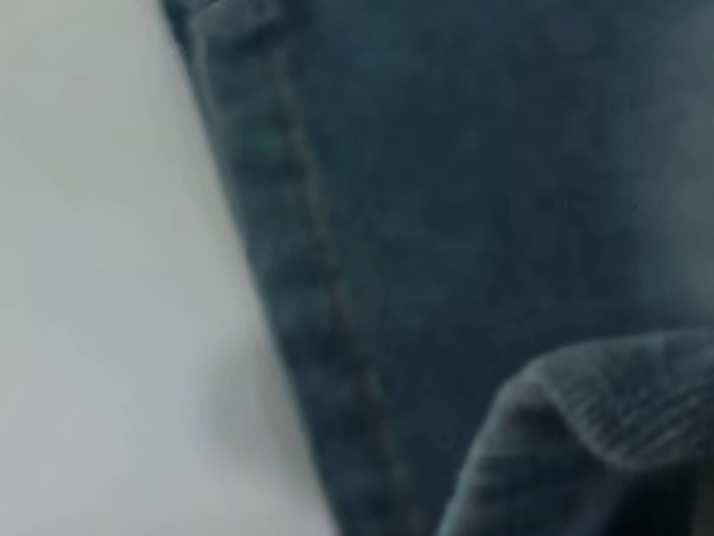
<question>In the actual world, the spot at <514, 269> is how far from the spot at <324, 261> (cm)?</question>
<answer>3.9 centimetres</answer>
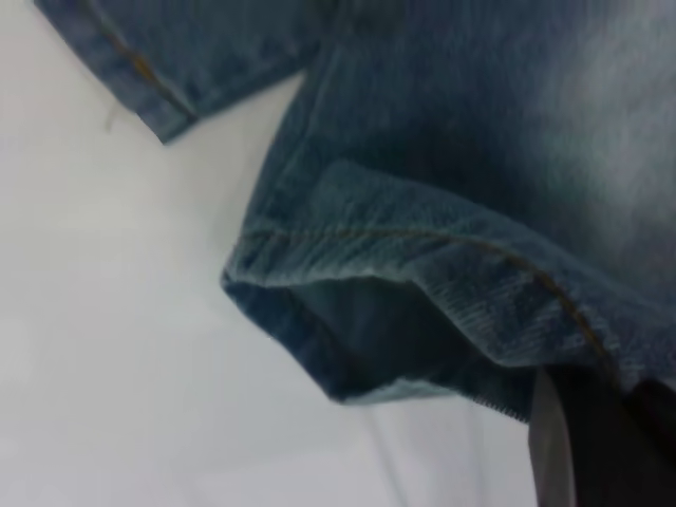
<question>In the actual world, the spot at <262, 193> is how far from the spot at <402, 423> (cm)?</question>
<answer>11.8 centimetres</answer>
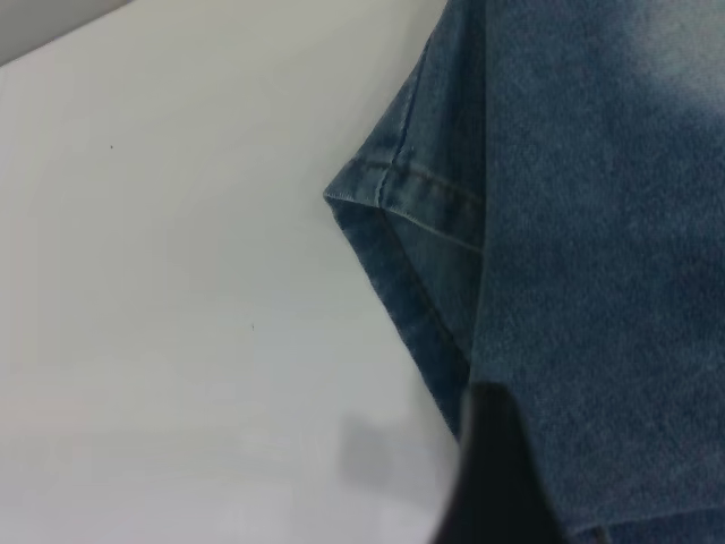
<question>In the actual world, the spot at <284, 393> is how far from the spot at <153, 71> (cm)?</question>
<answer>14.7 centimetres</answer>
